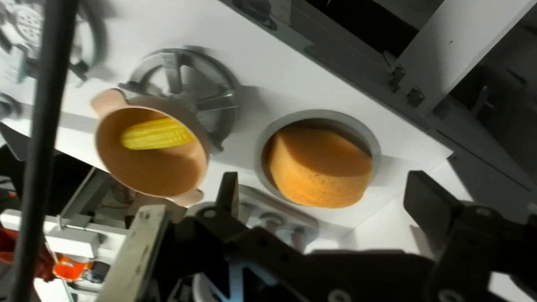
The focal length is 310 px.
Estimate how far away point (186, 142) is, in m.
0.33
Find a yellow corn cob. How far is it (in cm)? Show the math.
Location: (157, 133)
Edge pixels: (154, 119), (159, 149)
Size in the image = √((159 − 154)² + (149 − 119)²) = 30 px
Actual size ≈ 3.2 cm
Depth = focal length × actual size ÷ size in the image = 310 × 3.2 ÷ 30 = 33.1 cm
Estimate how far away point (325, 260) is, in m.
0.09
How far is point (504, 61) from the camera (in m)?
0.52
